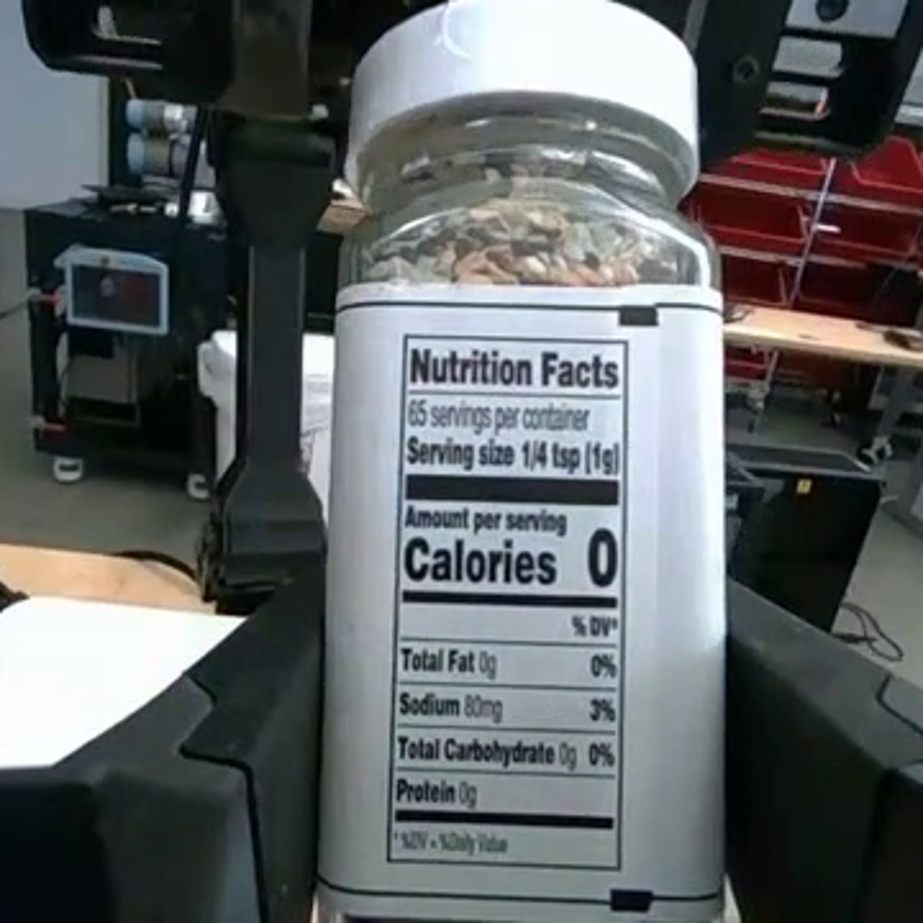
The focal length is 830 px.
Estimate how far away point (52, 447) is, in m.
2.809
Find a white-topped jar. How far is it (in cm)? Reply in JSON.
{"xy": [524, 662], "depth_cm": 8.2}
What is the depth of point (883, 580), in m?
2.955
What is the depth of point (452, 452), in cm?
8.5
